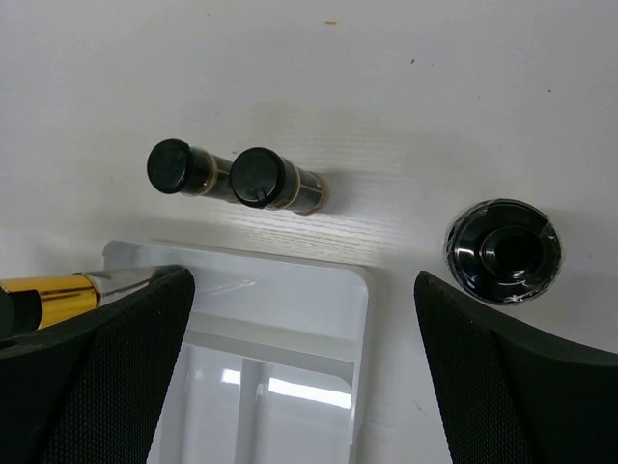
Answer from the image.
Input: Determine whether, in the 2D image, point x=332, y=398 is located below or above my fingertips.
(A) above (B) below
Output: B
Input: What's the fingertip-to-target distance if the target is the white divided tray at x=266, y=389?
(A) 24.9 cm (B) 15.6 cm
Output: A
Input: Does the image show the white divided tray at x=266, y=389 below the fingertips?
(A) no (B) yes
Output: B
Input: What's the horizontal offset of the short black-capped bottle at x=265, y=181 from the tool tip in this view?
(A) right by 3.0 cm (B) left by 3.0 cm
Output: B
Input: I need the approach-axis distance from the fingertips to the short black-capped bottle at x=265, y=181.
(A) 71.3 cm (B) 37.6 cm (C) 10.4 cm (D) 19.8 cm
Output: C
